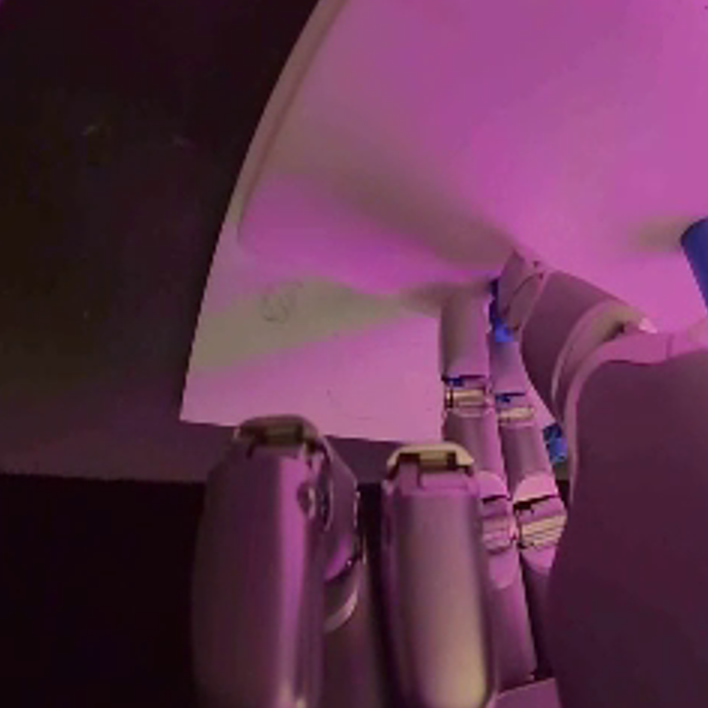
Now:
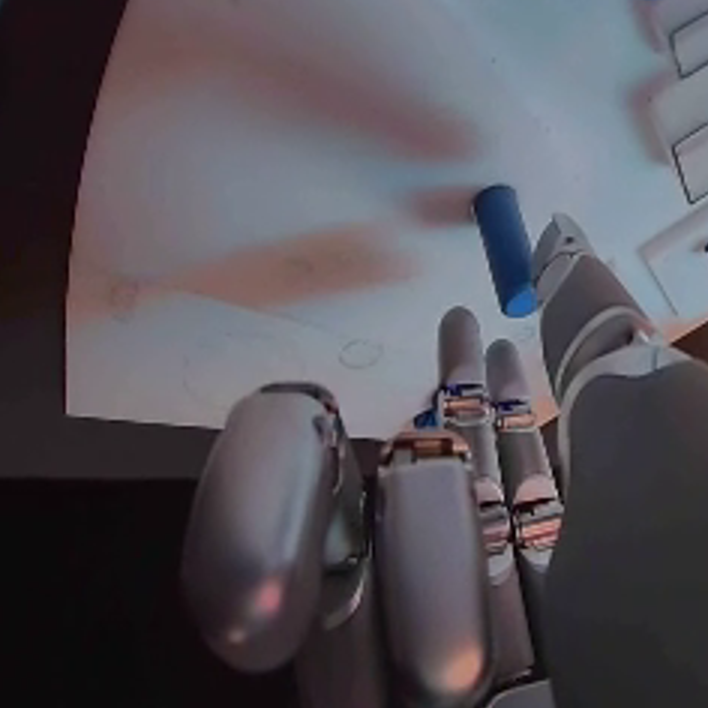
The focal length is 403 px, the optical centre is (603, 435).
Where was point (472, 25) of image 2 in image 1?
out of view
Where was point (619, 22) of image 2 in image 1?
out of view
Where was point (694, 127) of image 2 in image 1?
out of view
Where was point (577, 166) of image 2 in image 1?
out of view
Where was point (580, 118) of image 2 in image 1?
out of view
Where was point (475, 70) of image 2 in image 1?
out of view
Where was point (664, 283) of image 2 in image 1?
out of view
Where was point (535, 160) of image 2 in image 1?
out of view
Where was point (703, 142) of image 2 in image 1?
out of view
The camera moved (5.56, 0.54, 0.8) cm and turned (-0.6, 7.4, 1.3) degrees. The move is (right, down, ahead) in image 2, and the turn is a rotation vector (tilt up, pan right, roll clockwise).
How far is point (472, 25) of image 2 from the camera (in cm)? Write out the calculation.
Same point in image 1: out of view, so can't triangulate
Depth by eye: about 8.7 cm
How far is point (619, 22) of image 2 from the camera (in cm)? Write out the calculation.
Same point in image 1: out of view, so can't triangulate
Depth by eye: about 10.2 cm
